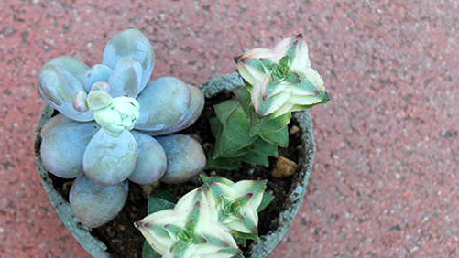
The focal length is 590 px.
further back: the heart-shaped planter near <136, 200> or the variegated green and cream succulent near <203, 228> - The heart-shaped planter
